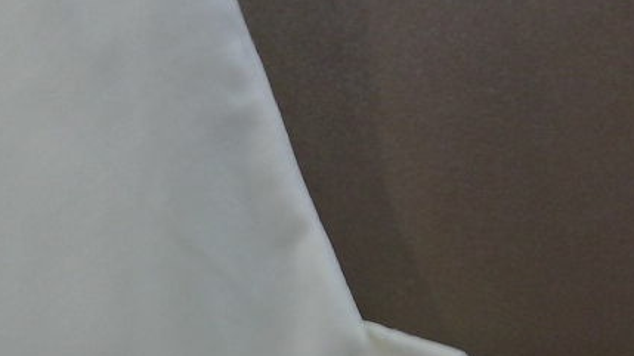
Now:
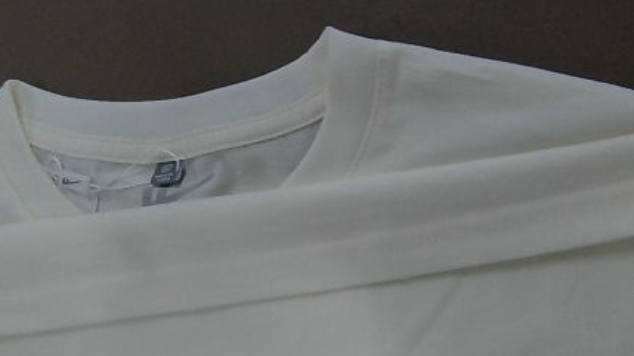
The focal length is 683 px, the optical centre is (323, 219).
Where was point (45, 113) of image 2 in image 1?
out of view
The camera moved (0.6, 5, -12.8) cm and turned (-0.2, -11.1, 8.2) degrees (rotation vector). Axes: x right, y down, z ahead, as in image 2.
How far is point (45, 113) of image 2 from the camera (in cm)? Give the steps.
Same point in image 1: out of view, so can't triangulate
Depth ≈ 32.1 cm
